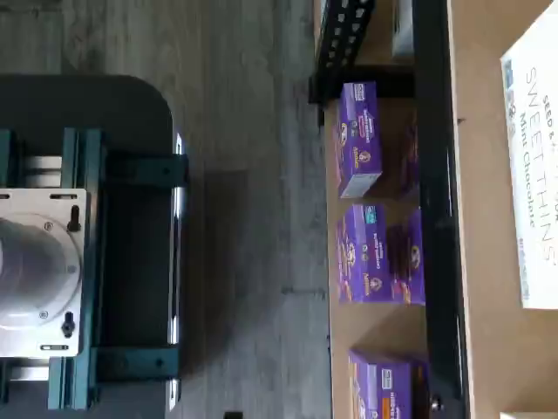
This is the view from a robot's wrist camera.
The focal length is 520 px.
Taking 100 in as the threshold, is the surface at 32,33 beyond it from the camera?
no
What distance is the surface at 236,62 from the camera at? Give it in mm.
1054 mm
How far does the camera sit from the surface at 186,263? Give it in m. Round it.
1.01 m
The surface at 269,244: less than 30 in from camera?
no
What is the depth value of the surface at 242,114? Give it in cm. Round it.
104 cm
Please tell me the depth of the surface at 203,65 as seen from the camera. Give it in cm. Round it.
105 cm
